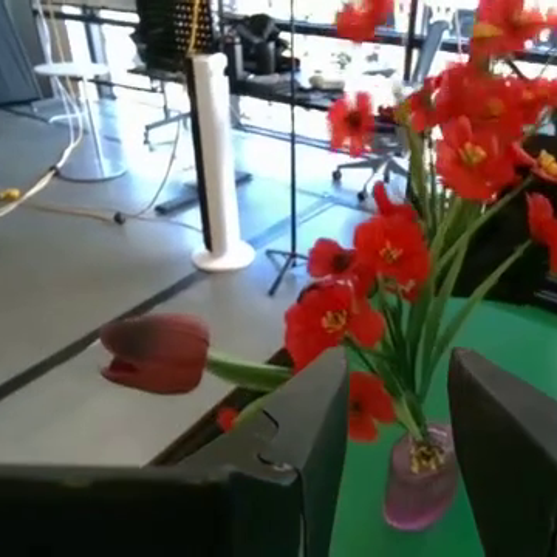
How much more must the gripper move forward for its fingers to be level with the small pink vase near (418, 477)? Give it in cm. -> about 19.8 centimeters
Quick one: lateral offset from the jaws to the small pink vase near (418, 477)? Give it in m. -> right: 0.036 meters
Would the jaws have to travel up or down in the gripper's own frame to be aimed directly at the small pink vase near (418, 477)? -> down
